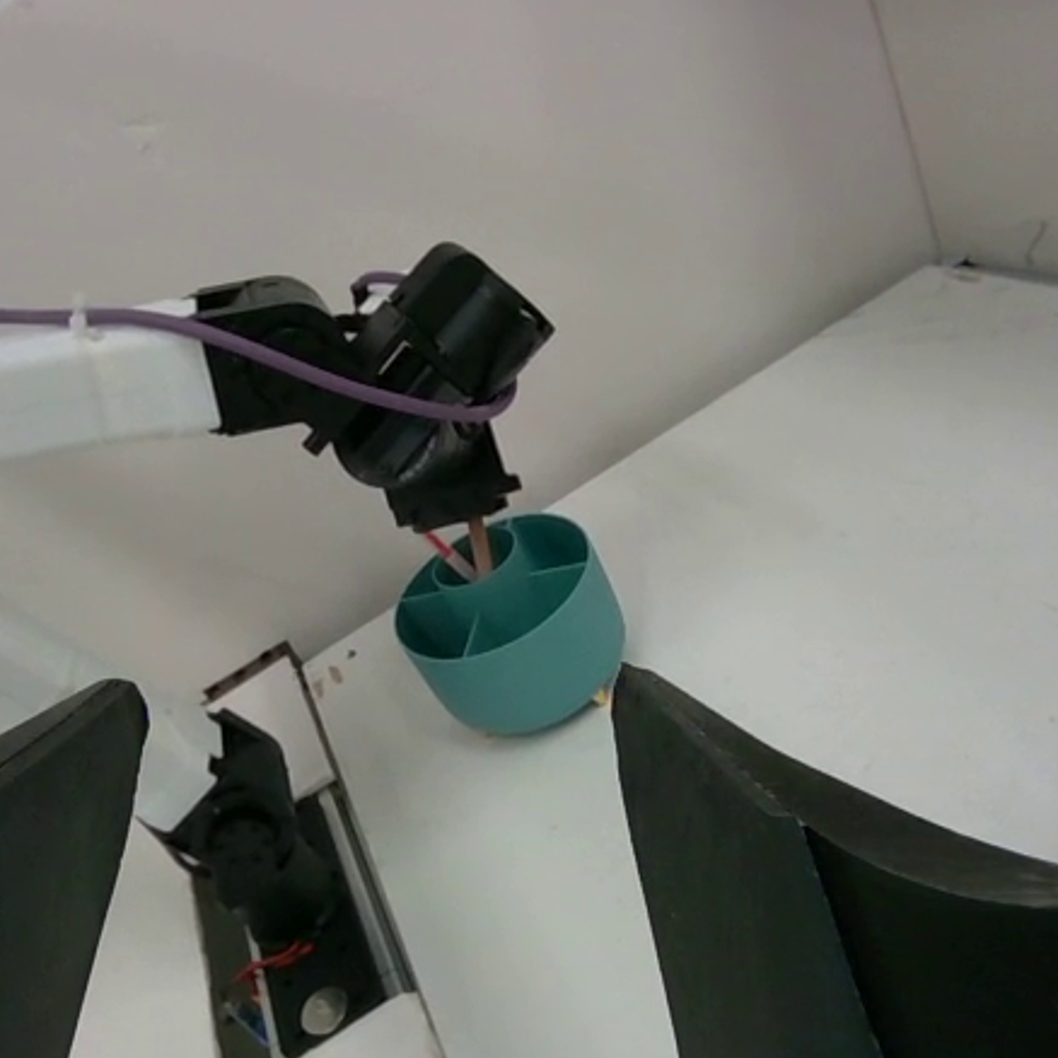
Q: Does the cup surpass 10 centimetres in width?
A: yes
